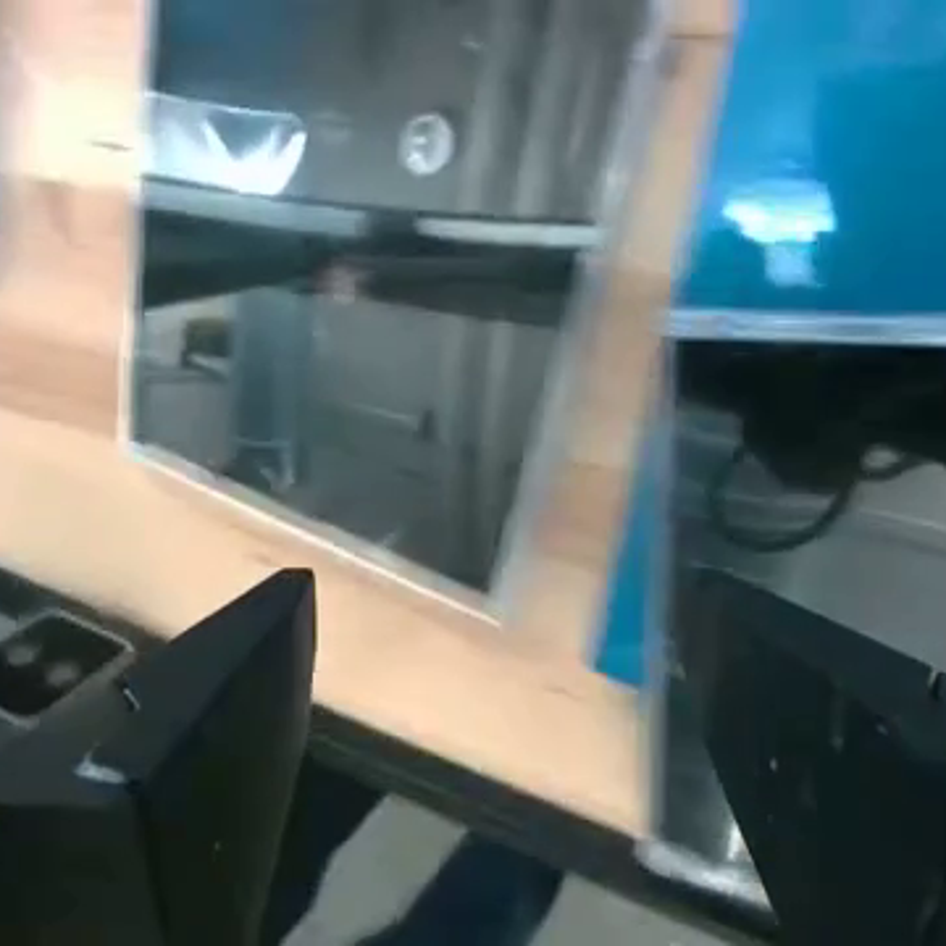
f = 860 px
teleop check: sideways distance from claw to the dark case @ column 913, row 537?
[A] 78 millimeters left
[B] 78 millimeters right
B
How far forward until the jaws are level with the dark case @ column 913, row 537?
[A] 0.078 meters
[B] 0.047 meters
B
